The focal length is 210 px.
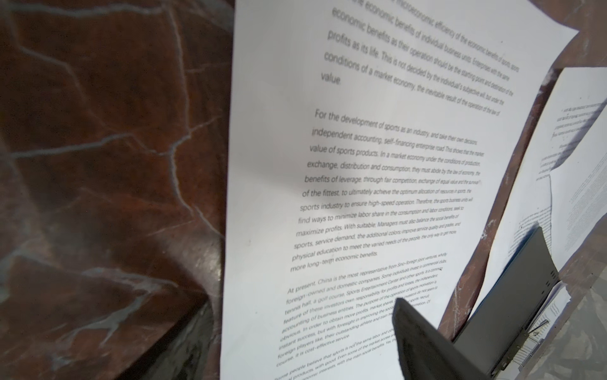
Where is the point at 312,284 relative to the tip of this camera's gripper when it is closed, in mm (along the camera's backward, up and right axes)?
(-27, 0, 7)

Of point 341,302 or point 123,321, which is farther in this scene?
point 341,302

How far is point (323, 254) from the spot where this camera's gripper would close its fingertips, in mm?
31

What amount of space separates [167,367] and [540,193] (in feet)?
1.07

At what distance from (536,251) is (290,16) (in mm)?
382

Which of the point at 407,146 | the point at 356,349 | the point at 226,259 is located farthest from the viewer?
the point at 356,349

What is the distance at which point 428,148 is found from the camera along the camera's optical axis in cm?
12.5

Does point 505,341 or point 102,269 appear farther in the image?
point 505,341

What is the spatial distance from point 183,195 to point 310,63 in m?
0.07

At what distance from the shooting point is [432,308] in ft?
0.64

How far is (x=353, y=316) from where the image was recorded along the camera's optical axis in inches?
5.79

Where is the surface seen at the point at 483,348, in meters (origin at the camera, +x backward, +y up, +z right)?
(-0.312, -0.219, 0.266)

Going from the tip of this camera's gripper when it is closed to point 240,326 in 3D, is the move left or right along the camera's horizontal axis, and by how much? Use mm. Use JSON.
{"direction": "left", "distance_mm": 31}

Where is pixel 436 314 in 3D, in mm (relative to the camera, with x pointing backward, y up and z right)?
(-206, -113, 129)

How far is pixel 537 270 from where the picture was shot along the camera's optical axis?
30.1 centimetres

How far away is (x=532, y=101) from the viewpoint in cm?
15.7

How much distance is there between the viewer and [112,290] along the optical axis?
7.7 cm

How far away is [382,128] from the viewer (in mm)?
105

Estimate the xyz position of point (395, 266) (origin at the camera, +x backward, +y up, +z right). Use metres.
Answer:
(-0.149, -0.051, 0.065)

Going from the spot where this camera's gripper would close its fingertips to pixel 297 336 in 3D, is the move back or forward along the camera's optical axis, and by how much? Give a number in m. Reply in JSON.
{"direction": "forward", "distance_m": 0.035}

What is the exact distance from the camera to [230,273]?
0.10 metres

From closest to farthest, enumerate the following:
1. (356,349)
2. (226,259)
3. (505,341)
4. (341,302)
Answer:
1. (226,259)
2. (341,302)
3. (356,349)
4. (505,341)

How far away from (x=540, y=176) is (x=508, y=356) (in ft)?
1.22

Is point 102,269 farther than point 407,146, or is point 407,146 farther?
point 407,146

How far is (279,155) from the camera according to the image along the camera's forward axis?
8.8cm

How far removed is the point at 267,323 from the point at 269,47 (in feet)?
0.40

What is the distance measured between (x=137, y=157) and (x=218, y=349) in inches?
3.69
